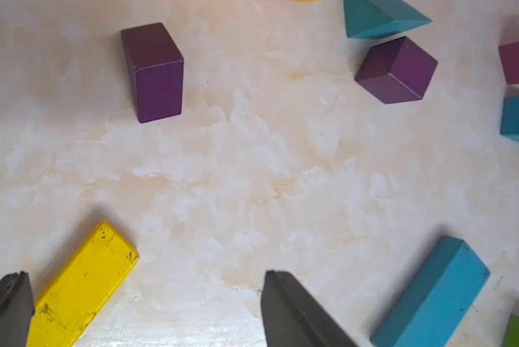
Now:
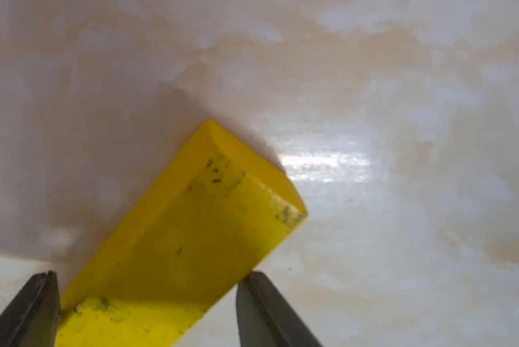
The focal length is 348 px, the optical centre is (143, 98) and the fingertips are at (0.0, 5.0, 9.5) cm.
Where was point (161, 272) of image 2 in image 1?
[76, 286]
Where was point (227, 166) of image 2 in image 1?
[107, 231]
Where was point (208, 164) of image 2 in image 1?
[100, 229]
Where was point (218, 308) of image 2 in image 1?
[100, 313]
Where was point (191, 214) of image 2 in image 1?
[92, 253]
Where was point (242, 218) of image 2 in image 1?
[112, 257]
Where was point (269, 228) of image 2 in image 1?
[123, 262]
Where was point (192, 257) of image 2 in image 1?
[90, 277]
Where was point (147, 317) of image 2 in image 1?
[66, 317]
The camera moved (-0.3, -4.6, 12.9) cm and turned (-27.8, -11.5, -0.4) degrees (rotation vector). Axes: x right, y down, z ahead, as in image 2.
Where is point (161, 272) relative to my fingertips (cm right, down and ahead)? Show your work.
Match in image 1: (76, 286)
Lens distortion: small
Corrected for the turn = (76, 286) rotated by (27.8, 11.5, 0.4) degrees = (151, 100)
Disparity in y = 100 - 272 = -172 px
Pixels from centre = 100 - 98 = 2 px
Depth = (focal length · move down - pixels from centre · move ahead) / disparity = (348 · (-4.6) - 2 · 12.9) / (-172) = (-1600.8 - 25.8) / (-172) = -1626.6 / (-172) = 9.5 cm
Right of the camera ≈ 0.5 cm
Down from the camera ≈ 4.4 cm
From the fingertips = (right, down, depth) - fingertips = (0.5, 4.4, 9.5) - (0.0, 5.0, 9.5) = (0.5, -0.6, 0.0) cm
Between the fingers? yes
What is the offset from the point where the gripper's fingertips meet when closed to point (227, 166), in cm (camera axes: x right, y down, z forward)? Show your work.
Match in image 1: (107, 231)
Lens distortion: small, but non-square pixels can throw off triangulation
Estimated depth ≈ 7.6 cm
Right of the camera = (x - centre x) · depth / focal length = (227 - 143) · 7.6 / 348 = 1.8 cm
Down from the camera = (y - centre y) · depth / focal length = (166 - 98) · 7.6 / 348 = 1.5 cm
From the fingertips = (right, down, depth) - fingertips = (1.8, 1.5, 7.6) - (0.0, 5.0, 9.5) = (1.8, -3.5, -1.9) cm
Between the fingers? no
